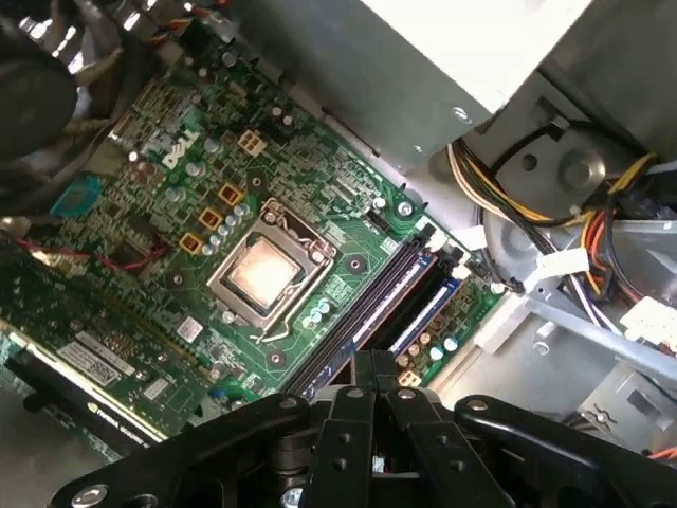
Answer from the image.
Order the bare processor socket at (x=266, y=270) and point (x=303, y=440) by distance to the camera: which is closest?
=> Pretty sure it's point (x=303, y=440).
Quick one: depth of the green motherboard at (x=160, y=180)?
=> 24.4 cm or so.
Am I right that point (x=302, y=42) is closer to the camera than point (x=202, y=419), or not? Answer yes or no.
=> yes
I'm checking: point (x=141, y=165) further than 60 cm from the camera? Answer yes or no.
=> no
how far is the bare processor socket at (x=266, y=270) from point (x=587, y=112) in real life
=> Straight line: 21.3 cm.
